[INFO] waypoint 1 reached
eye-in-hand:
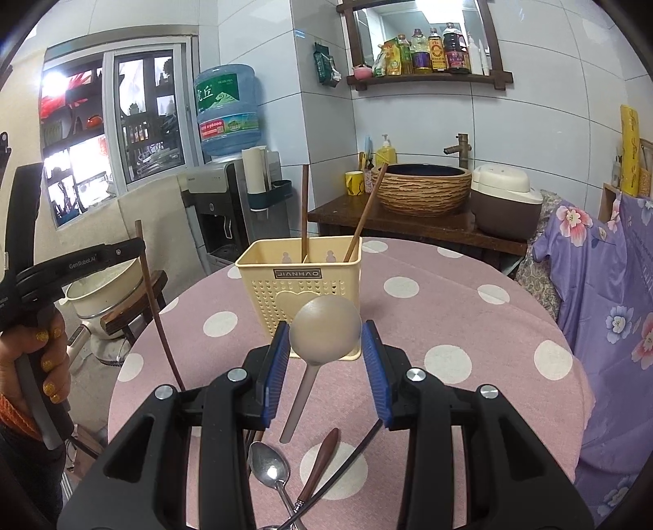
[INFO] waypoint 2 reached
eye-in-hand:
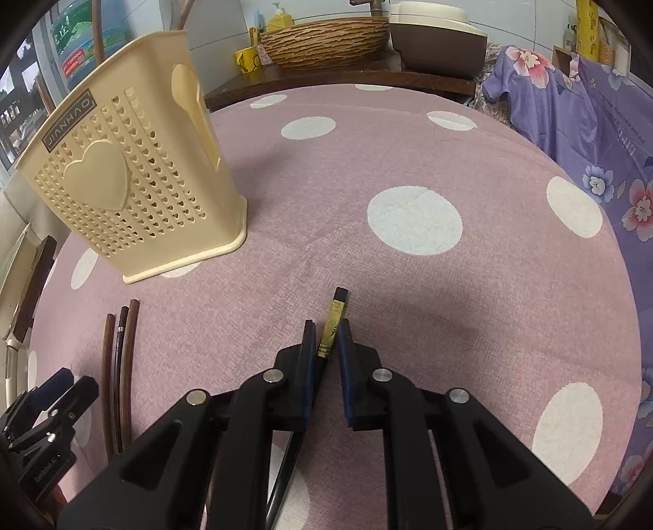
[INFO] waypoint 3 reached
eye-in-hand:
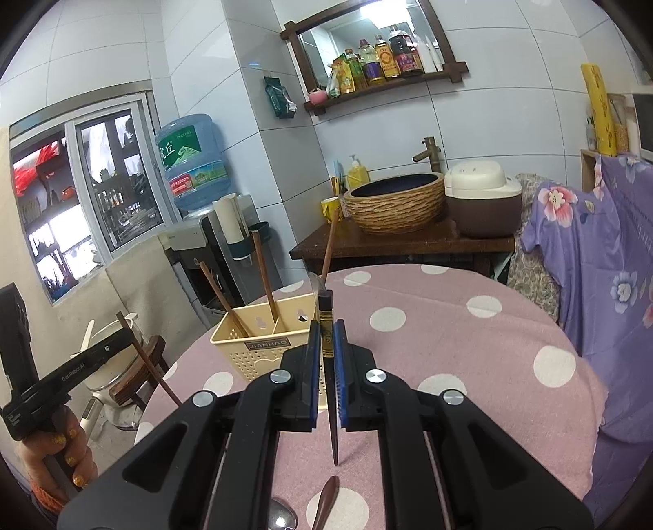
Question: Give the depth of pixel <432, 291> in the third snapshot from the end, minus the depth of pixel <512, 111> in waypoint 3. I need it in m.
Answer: -0.229

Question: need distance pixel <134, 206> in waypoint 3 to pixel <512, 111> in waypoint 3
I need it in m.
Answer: 1.728

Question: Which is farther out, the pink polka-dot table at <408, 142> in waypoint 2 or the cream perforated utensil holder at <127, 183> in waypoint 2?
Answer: pink polka-dot table

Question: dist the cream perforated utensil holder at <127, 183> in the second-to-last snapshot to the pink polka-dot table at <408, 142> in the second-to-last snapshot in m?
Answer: 0.248

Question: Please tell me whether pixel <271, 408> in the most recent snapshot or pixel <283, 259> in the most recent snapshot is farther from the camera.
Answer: pixel <283, 259> in the most recent snapshot

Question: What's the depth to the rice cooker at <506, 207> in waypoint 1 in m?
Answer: 0.527

